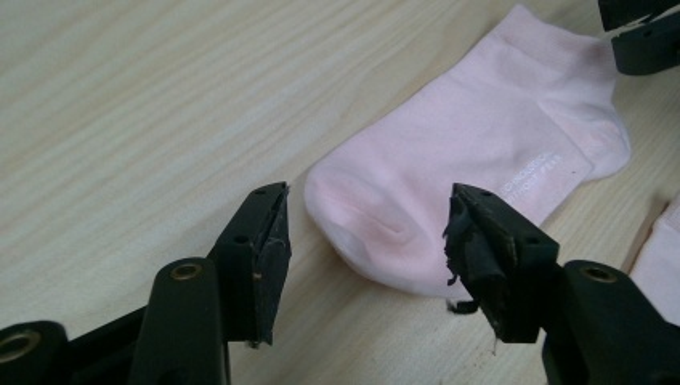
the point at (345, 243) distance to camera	0.13 meters
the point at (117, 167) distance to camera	0.14 meters
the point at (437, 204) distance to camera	0.14 meters
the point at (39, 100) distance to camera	0.14 meters
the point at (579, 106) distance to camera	0.17 meters
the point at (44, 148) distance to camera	0.14 meters
